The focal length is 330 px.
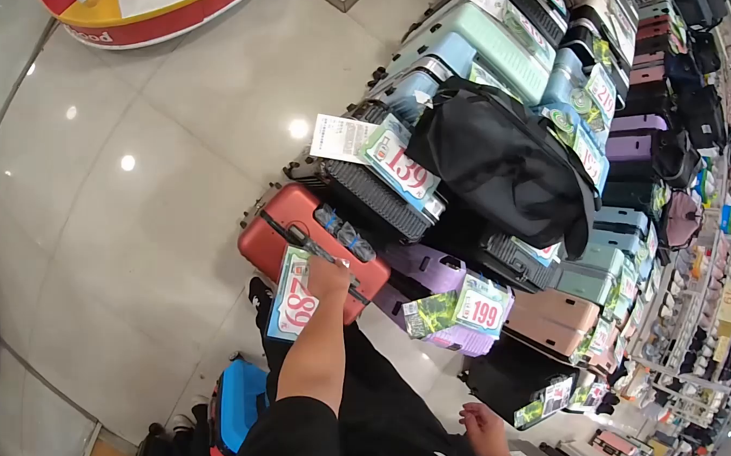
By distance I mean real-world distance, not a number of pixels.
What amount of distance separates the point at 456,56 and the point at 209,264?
43.05 inches

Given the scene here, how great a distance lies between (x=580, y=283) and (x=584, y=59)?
92.0 cm

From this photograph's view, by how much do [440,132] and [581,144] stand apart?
51.3cm

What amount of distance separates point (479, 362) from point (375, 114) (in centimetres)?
126.0

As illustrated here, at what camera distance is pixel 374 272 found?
809 mm

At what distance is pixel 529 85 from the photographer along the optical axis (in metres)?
0.827

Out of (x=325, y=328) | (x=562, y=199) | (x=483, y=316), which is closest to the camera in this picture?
(x=325, y=328)

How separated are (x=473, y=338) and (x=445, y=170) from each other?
52.4cm

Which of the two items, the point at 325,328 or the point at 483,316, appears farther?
the point at 483,316

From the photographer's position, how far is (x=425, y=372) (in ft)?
4.937

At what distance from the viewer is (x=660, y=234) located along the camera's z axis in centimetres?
123.9

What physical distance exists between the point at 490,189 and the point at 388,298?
501 millimetres

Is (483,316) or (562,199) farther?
(483,316)

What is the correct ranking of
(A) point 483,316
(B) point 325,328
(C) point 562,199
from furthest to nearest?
(A) point 483,316
(C) point 562,199
(B) point 325,328

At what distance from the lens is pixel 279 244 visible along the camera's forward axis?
0.713 m

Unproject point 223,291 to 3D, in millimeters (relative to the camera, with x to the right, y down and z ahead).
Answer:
(-539, 248, 1166)

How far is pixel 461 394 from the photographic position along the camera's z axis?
4.879ft

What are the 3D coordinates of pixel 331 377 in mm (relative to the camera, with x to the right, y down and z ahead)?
(-47, 202, 416)

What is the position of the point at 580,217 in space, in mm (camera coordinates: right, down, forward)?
(495, -17, 653)

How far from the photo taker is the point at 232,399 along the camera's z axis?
2.898 ft

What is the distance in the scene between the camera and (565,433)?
2.134 meters

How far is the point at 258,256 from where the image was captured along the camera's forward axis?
0.709 meters

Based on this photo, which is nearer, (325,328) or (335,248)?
(325,328)
